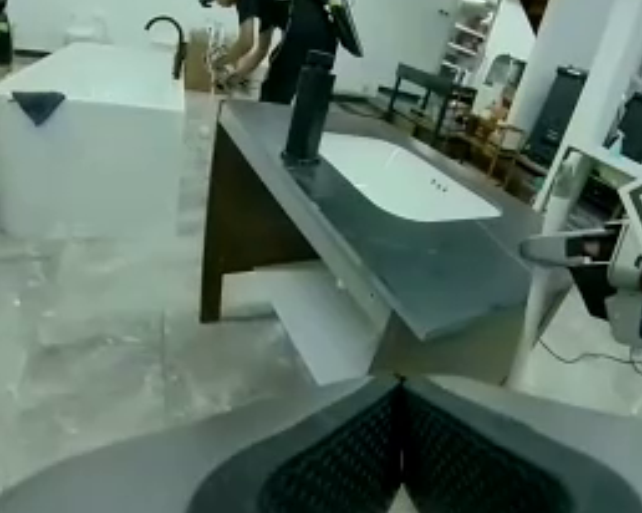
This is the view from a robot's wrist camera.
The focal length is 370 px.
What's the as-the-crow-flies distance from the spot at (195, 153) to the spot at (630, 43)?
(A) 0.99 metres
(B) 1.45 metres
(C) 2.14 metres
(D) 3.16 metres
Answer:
D
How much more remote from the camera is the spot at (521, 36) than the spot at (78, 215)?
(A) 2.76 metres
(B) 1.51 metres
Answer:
A
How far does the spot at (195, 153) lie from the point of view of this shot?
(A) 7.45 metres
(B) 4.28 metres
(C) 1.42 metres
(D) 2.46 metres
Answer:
D
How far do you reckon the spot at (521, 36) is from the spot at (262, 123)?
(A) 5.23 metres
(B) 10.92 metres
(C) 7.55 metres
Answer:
A
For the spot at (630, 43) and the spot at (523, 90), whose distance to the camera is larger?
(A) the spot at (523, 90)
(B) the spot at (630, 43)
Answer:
A
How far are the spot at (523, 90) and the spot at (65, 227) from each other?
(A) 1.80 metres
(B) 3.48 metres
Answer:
B
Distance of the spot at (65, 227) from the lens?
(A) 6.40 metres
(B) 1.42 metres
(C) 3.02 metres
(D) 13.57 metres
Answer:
B
